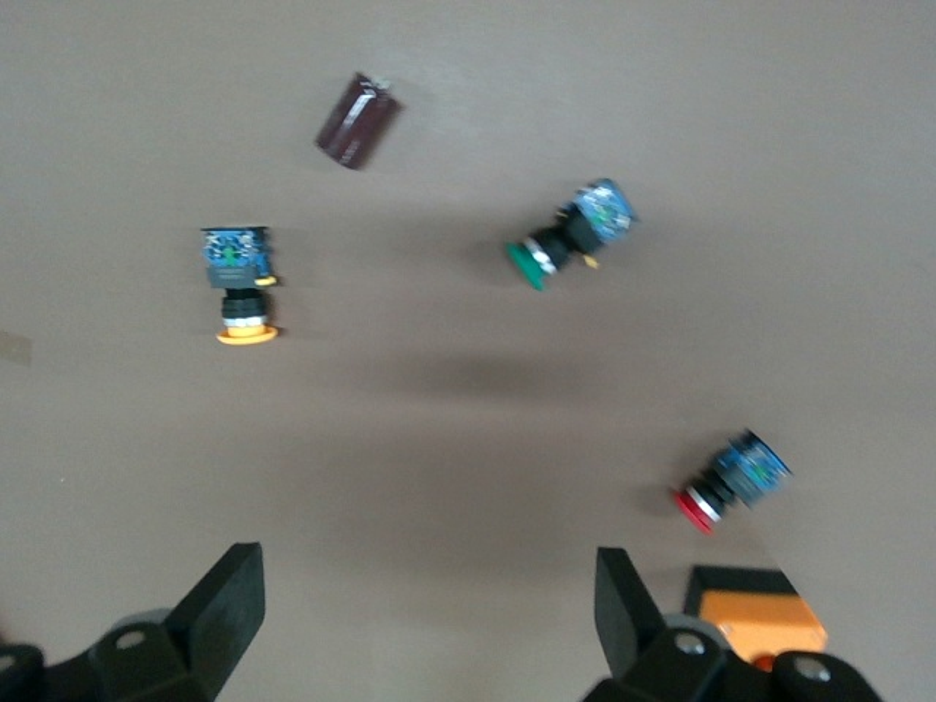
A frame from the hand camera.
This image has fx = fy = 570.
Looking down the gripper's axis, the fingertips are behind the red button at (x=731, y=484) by 23.8 cm.
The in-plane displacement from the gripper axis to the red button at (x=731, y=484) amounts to 20.2 cm to the right and 6.4 cm down.
